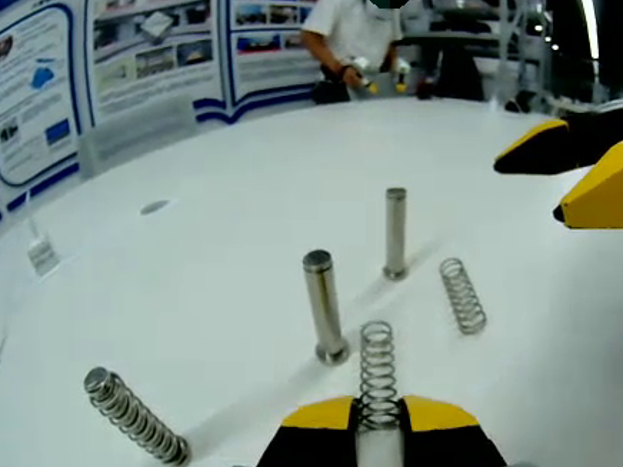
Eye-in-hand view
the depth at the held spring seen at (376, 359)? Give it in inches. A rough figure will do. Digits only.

5

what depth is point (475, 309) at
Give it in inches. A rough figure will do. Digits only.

6

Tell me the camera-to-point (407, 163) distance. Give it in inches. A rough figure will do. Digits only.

16

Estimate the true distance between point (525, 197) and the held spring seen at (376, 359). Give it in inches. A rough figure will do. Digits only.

11

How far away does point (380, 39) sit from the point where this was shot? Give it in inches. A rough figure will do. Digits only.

50

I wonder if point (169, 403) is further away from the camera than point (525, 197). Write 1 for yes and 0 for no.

0

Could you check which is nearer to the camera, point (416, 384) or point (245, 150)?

point (416, 384)

